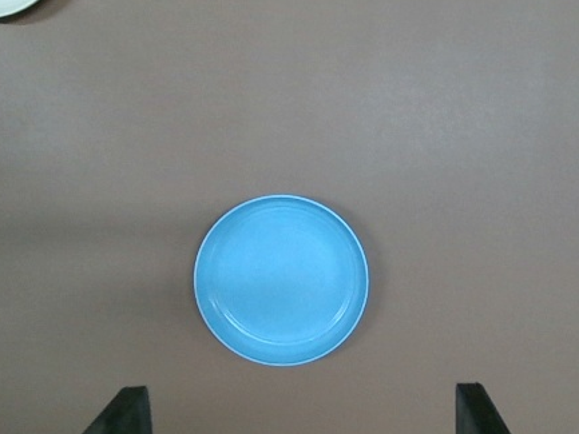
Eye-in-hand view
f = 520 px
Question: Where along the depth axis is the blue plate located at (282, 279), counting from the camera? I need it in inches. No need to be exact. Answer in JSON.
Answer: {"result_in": 24}

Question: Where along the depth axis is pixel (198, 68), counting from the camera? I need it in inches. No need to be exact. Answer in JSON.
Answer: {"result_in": 24}

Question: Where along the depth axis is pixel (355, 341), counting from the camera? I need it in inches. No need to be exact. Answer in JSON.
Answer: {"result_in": 24}

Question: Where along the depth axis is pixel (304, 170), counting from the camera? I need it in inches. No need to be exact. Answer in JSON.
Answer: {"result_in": 24}

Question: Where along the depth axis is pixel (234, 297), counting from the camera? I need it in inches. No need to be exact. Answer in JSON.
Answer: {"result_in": 24}

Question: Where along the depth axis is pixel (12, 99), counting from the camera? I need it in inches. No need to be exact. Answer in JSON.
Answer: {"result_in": 24}

